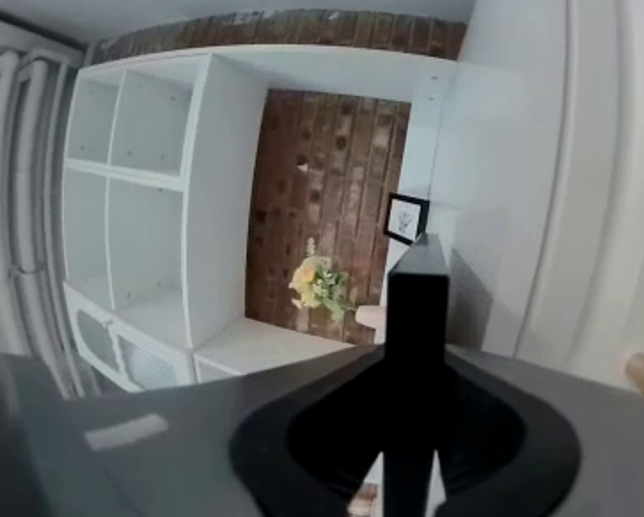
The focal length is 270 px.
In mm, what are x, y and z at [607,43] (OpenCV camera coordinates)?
(111, -87, 46)

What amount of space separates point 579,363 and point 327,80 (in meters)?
0.67

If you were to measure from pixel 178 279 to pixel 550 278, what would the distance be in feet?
3.46

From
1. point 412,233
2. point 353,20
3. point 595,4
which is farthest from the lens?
point 353,20

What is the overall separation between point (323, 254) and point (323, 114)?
16.51 inches

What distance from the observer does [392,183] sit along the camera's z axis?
71.6 centimetres

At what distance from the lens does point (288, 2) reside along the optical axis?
656 mm

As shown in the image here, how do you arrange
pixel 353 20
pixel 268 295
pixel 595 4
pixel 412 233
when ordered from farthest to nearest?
pixel 268 295
pixel 353 20
pixel 412 233
pixel 595 4

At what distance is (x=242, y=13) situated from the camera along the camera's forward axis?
751 mm

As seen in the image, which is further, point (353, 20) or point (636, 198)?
point (353, 20)

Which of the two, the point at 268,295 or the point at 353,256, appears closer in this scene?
the point at 353,256

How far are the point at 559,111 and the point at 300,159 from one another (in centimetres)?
77.7

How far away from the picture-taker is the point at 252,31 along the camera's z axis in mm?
752

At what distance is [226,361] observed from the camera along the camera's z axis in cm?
66.5

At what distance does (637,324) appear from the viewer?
0.235 feet

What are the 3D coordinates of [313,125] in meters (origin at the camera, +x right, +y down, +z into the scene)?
(-0.042, -0.388, 0.753)

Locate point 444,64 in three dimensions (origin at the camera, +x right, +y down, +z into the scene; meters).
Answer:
(0.185, -0.322, 0.341)

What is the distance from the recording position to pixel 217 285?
738 millimetres

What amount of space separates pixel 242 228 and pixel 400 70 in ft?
1.92

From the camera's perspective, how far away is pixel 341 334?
0.88 meters

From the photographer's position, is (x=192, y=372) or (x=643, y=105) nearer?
(x=643, y=105)

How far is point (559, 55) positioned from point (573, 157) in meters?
0.05

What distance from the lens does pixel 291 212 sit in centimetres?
83.7
